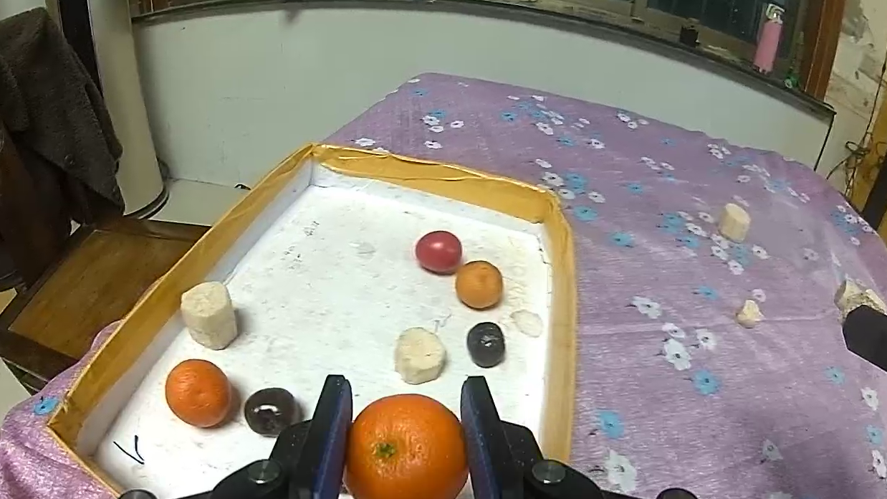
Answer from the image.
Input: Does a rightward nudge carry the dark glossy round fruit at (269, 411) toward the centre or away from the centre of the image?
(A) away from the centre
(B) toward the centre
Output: B
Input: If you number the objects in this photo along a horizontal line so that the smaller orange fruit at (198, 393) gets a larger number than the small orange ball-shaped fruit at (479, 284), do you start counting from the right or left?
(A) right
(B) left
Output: A
